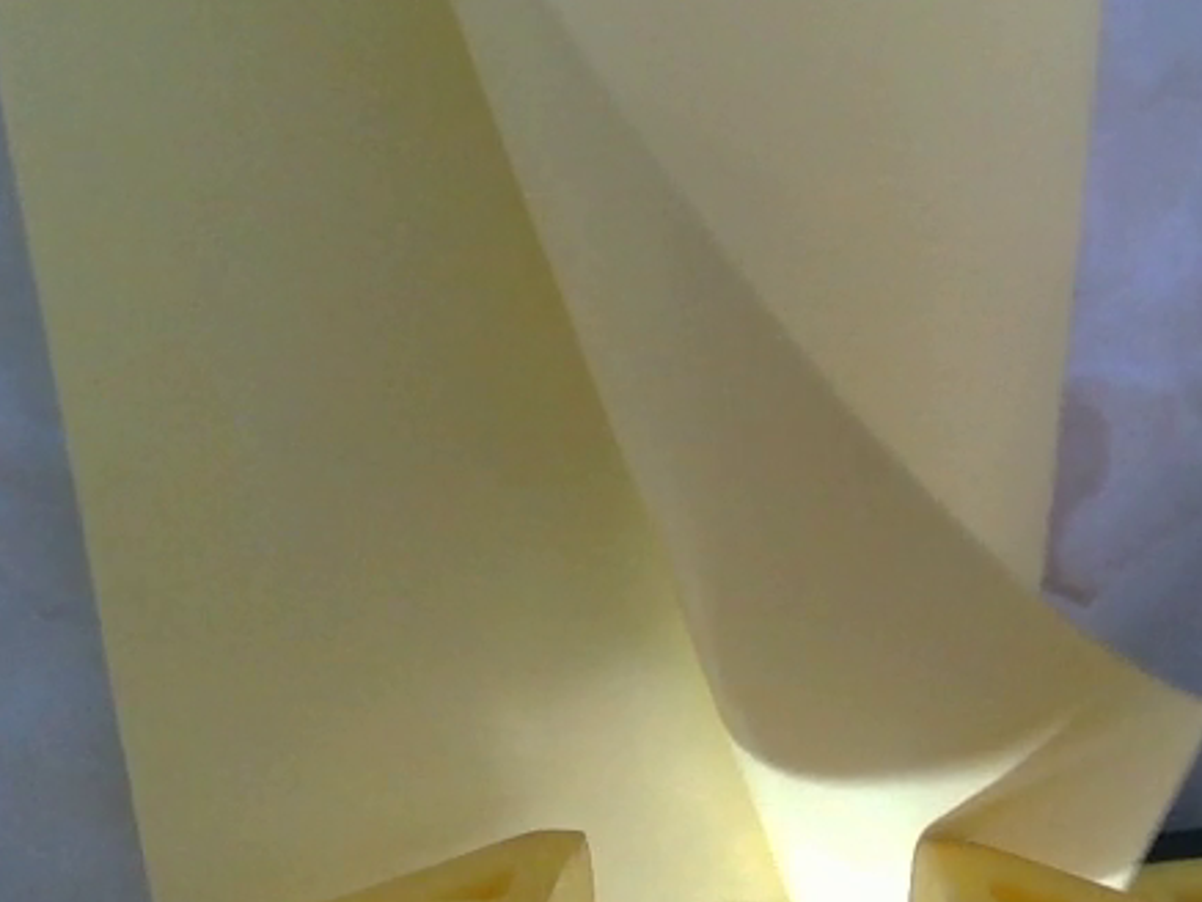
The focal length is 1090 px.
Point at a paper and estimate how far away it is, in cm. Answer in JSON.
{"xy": [397, 609], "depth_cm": 9.5}
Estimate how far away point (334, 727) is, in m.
0.09
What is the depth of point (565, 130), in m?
0.09
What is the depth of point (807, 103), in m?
0.10
